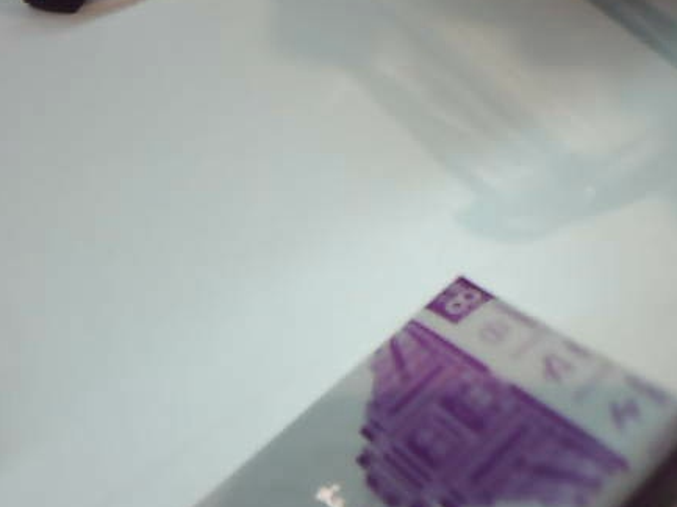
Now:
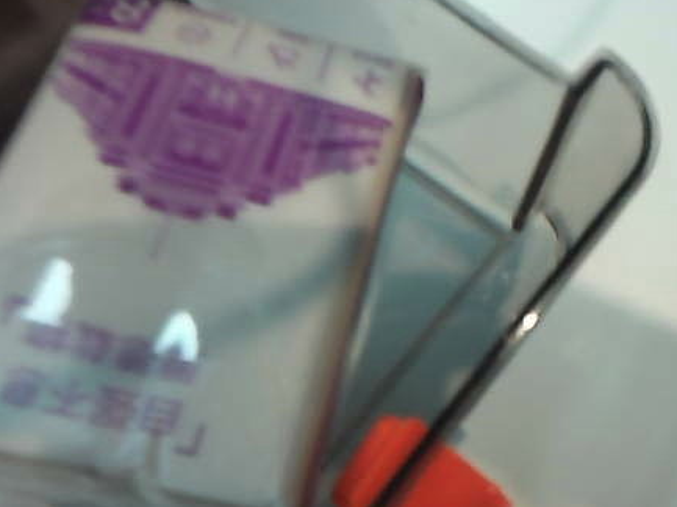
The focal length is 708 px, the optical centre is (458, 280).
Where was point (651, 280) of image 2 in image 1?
out of view
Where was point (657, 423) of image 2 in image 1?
out of view
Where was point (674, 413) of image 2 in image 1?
out of view
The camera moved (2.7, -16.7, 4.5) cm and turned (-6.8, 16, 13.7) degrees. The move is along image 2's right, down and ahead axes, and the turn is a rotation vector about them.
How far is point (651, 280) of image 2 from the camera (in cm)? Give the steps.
In image 1: out of view, so can't triangulate
Estimated depth ≈ 21.0 cm
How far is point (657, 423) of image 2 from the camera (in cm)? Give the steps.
In image 1: out of view, so can't triangulate
Estimated depth ≈ 19.0 cm
